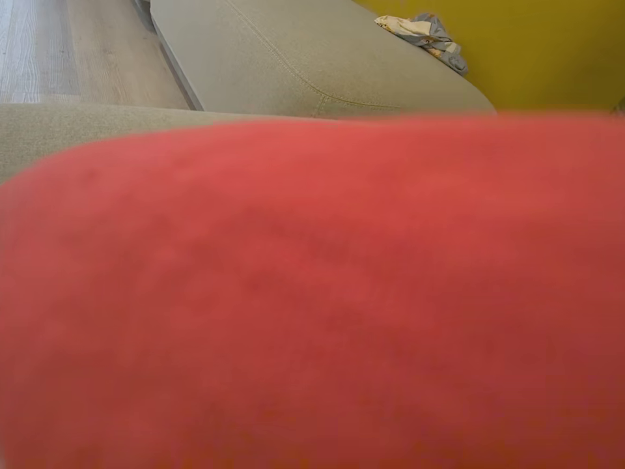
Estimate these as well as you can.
Prompt: depth of point 90,42
Answer in metres.
Response: 1.045

Prompt: depth of point 228,51
Answer in metres.
Response: 0.626

Prompt: depth of point 483,55
Answer in metres.
Response: 0.781

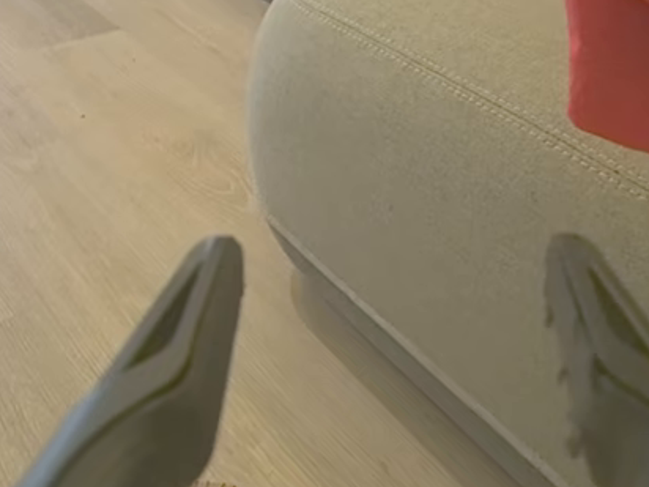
Prompt: depth of point 290,130
Answer in metres.
Response: 0.638

Prompt: depth of point 68,216
Answer in metres.
Response: 0.946

Prompt: depth of point 134,22
Answer in metres.
Response: 1.382

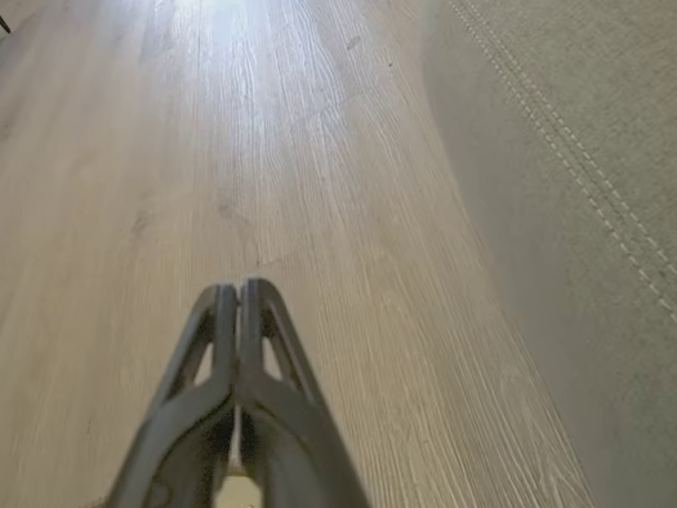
Prompt: depth of point 587,235
Answer in metres.
Response: 0.245

Prompt: depth of point 637,436
Answer in metres.
Response: 0.217

Prompt: depth of point 110,173
Answer in metres.
Response: 1.186

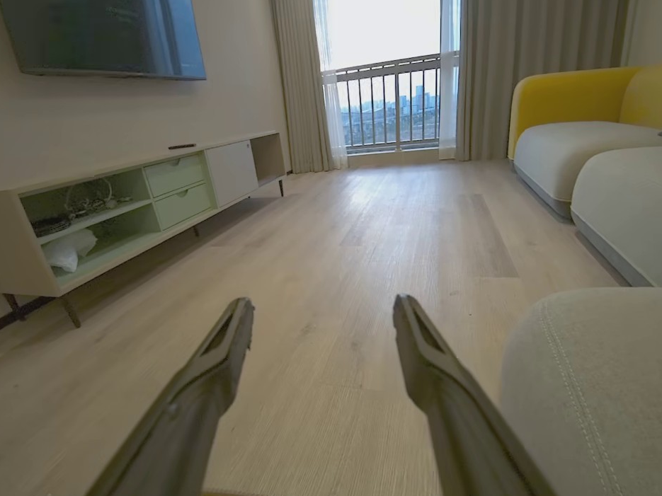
Prompt: depth of point 76,204
Answer in metres.
Response: 1.349

Prompt: depth of point 541,428
Answer in metres.
Response: 0.325

Prompt: depth of point 576,105
Answer in metres.
Response: 2.279

